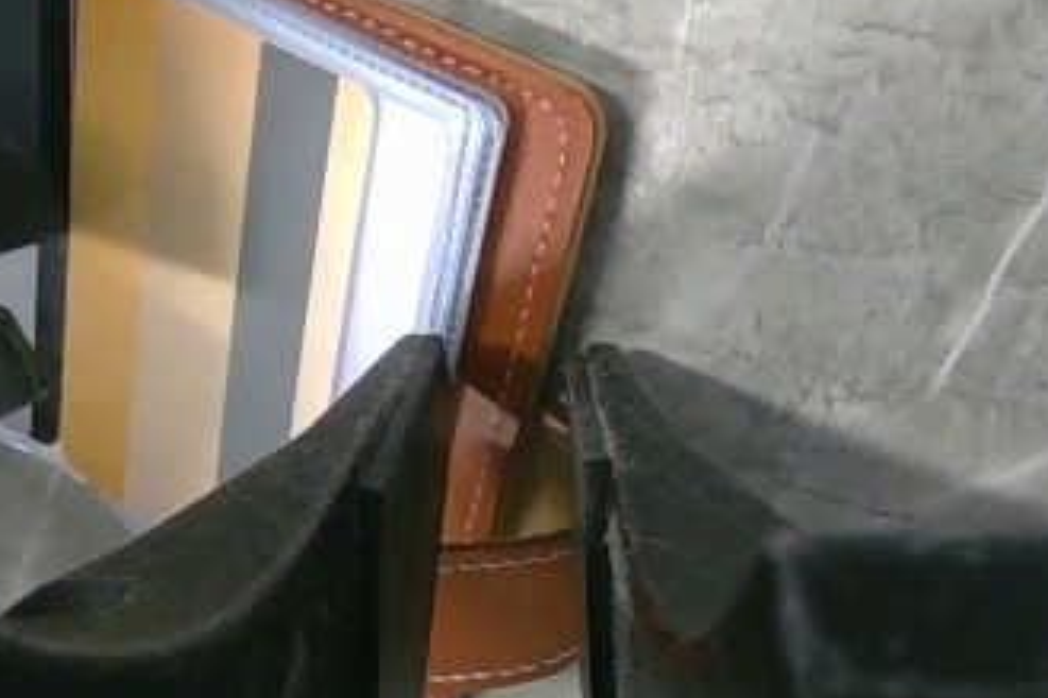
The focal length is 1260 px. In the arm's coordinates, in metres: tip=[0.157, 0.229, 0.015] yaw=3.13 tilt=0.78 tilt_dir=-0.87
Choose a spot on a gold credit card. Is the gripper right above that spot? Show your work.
Gold credit card: at (218, 145)
Where the gripper would land: (530, 355)
Offset right in the picture ~ -0.045 m
Offset up in the picture ~ 0.019 m
Picture right, in the arm's axes = (cos(yaw), sin(yaw)) = (cos(3.13), sin(3.13)) = (-1.000, 0.012)
Picture up, in the arm's axes = (-sin(yaw), cos(yaw)) = (-0.012, -1.000)
Move = offset right * picture right + offset up * picture up = -0.045 * (-1.000, 0.012) + 0.019 * (-0.012, -1.000) = (0.045, -0.020) m
Goal = tip + move = (0.157, 0.229) + (0.045, -0.020) = (0.202, 0.209) m
Distance to move = sqrt(0.045**2 + (-0.020)**2) = 0.049 m
Lined up (within 0.02 m)? 0.049 >= 0.02, so no
